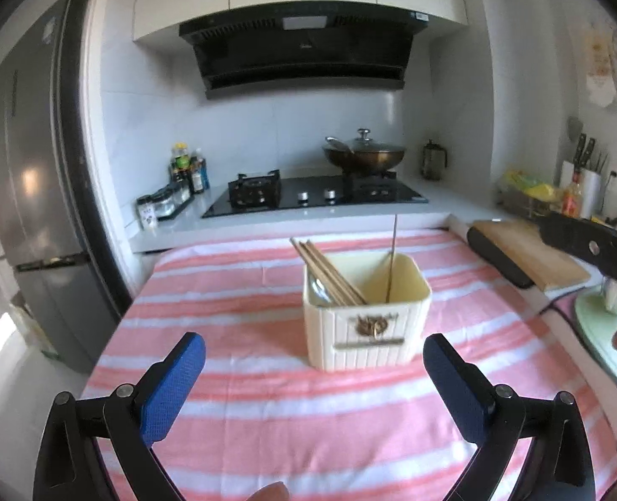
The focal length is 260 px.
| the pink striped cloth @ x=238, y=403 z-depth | 30 cm. |
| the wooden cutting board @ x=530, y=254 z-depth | 44 cm. |
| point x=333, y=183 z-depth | 105 cm. |
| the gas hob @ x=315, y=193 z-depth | 93 cm. |
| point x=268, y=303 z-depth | 49 cm. |
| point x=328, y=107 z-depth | 109 cm. |
